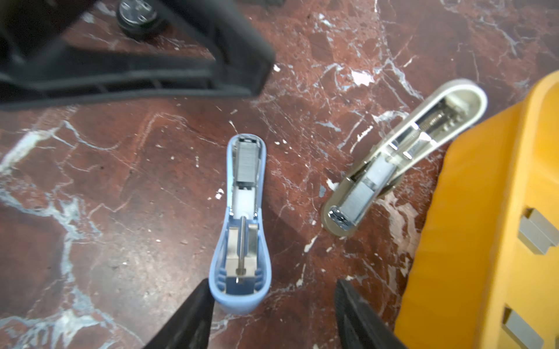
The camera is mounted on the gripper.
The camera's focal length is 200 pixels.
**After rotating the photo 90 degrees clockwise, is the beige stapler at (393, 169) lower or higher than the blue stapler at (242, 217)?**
lower

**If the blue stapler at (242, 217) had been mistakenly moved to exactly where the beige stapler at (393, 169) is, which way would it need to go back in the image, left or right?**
left

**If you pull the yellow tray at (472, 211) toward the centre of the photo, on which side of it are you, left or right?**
left

